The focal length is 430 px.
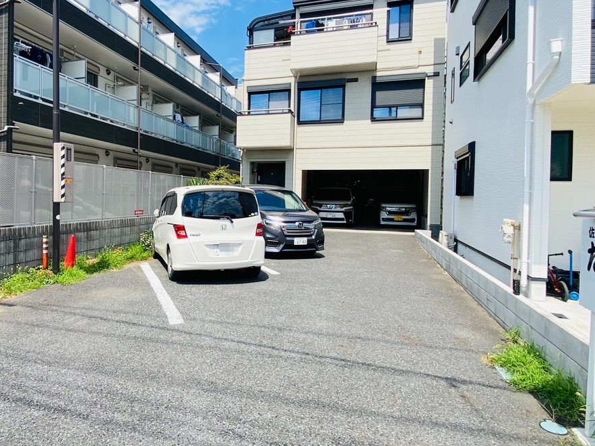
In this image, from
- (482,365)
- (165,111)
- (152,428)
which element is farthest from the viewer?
(165,111)

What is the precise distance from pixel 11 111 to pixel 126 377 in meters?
8.35

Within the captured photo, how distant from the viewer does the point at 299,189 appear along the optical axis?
16.5 metres

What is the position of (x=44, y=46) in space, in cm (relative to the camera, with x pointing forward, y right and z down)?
(1096, -718, -502)

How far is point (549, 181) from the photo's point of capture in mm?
5942

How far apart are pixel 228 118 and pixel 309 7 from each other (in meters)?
10.2

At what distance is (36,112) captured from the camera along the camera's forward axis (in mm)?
9525

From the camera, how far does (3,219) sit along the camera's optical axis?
6250 millimetres

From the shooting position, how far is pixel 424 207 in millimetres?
18616

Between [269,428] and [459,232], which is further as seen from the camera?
[459,232]

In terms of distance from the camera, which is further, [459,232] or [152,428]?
[459,232]

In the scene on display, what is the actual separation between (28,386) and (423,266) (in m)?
8.06

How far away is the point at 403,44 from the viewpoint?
52.6 ft

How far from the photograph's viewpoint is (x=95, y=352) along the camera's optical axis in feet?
13.0

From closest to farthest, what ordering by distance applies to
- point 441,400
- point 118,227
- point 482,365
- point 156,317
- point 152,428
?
point 152,428
point 441,400
point 482,365
point 156,317
point 118,227

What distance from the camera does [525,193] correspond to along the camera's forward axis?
572cm

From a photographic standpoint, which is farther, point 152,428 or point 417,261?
point 417,261

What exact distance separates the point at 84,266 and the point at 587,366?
288 inches

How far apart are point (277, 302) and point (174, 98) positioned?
16.1 metres

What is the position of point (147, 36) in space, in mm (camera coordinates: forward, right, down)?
(14863, -5570, -6878)

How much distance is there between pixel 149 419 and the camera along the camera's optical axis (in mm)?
2890

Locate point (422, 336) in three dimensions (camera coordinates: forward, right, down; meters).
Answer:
(5.09, 1.31, 1.22)

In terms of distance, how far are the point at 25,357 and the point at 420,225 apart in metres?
16.8
